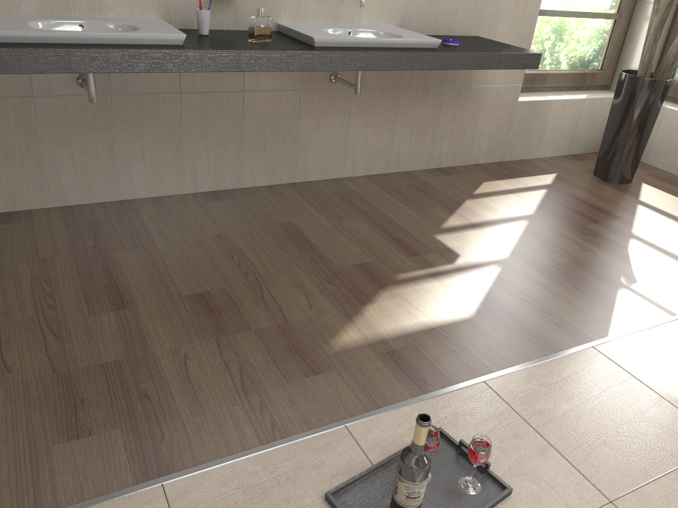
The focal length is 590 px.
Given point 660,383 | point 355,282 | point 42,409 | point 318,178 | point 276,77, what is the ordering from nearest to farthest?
point 42,409
point 660,383
point 355,282
point 276,77
point 318,178

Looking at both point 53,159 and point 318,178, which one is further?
point 318,178

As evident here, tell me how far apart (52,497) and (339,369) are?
33.3 inches

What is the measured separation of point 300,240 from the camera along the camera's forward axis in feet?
8.52

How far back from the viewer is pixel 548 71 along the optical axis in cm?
394

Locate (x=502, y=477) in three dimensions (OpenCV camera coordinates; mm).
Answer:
(424, 578, 1518)

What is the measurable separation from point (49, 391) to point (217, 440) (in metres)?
0.51

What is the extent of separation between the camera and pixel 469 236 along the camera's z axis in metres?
2.80

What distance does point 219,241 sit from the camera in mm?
2516

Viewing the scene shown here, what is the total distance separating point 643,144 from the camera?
3.58 m

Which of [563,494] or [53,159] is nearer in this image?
[563,494]

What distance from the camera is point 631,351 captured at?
2.07 m

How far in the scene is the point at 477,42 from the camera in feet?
10.1

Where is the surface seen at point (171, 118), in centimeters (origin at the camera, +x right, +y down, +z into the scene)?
(-78, -63, 273)

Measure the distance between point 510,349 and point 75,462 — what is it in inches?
54.2

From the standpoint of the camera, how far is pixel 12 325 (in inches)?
74.2

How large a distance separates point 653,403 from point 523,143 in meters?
2.39

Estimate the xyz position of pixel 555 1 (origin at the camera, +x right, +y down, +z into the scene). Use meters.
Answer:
(1.37, -1.60, 3.72)

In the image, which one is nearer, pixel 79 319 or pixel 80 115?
pixel 79 319

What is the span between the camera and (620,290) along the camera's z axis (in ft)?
8.07

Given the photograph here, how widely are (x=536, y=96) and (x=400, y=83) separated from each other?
1.16m

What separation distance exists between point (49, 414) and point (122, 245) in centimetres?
97

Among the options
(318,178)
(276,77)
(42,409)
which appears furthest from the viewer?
(318,178)
